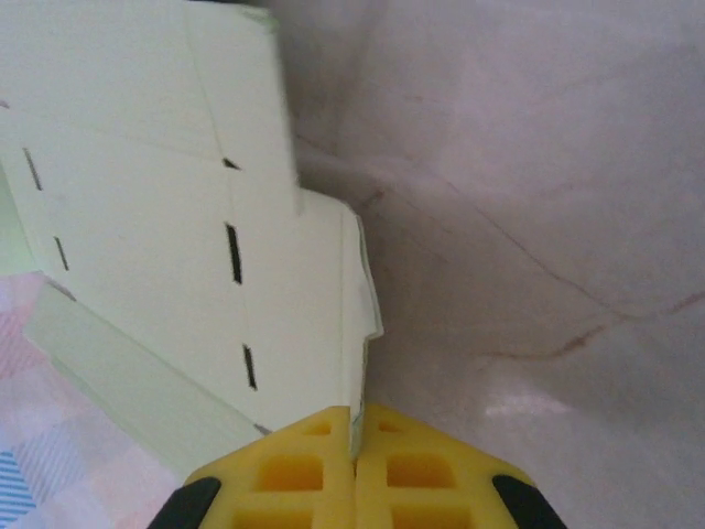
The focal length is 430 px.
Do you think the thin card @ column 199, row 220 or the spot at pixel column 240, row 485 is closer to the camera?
spot at pixel column 240, row 485

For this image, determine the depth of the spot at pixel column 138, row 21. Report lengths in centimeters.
12.7

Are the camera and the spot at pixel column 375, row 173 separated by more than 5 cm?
Yep.

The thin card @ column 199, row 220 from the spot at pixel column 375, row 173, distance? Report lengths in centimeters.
6.8

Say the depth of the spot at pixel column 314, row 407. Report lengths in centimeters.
13.8

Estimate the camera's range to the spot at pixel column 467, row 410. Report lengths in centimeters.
10.7

